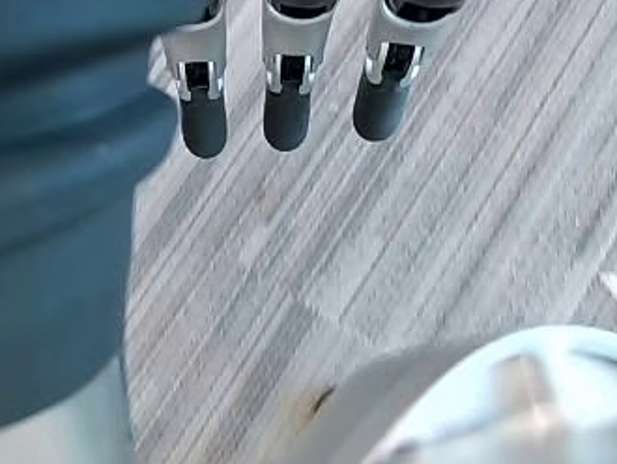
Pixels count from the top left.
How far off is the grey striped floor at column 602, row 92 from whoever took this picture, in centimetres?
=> 58.3 cm
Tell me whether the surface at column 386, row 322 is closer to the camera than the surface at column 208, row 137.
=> No
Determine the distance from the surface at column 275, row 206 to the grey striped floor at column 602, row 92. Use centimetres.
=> 34.5 cm
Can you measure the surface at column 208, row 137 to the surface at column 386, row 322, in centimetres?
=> 40.3 cm
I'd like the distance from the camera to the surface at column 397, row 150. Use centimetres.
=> 60.0 cm
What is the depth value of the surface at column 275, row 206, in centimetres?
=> 59.8 cm
